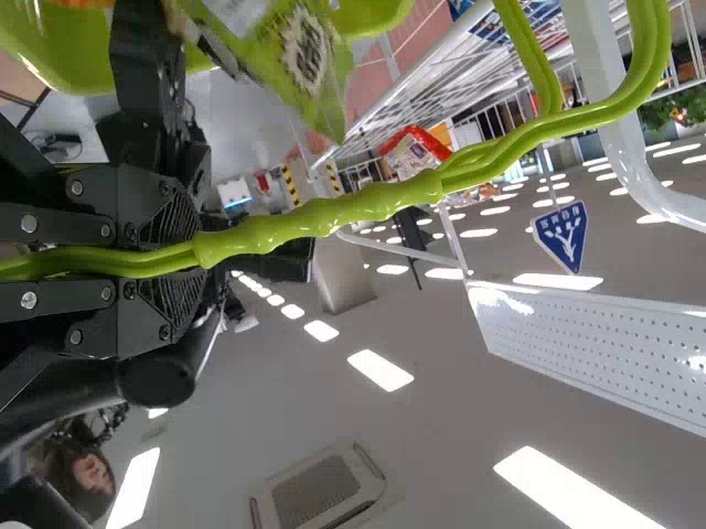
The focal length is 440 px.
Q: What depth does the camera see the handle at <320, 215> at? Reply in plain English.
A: I'd say 0.154 m.
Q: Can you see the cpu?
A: nope
